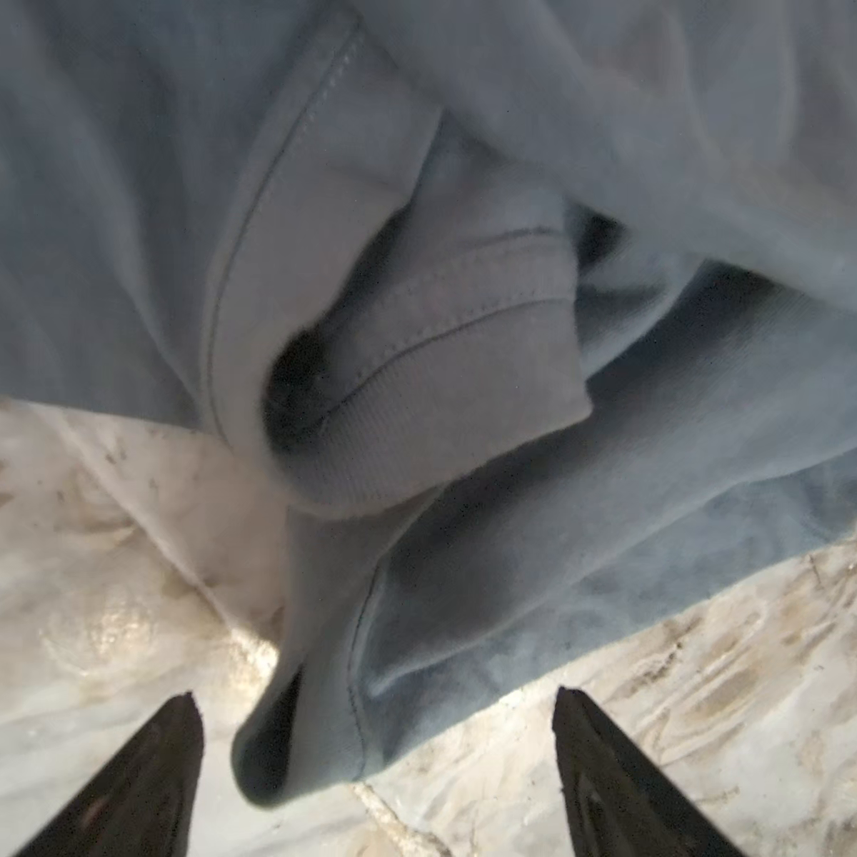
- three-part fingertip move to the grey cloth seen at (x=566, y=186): 3.4 cm to the right, 8.8 cm up and 3.3 cm forward
